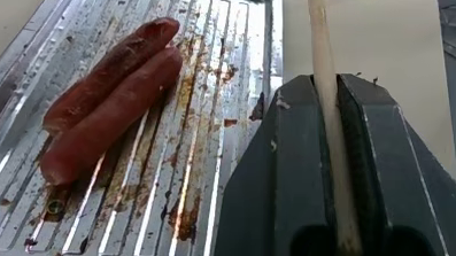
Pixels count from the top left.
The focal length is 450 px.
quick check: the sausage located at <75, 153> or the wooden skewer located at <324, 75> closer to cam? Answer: The wooden skewer.
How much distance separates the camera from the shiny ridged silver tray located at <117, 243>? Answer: Around 16.5 centimeters.
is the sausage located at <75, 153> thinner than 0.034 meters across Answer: Yes.
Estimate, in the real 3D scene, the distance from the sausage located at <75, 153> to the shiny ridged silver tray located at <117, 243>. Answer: Around 4.3 centimeters.
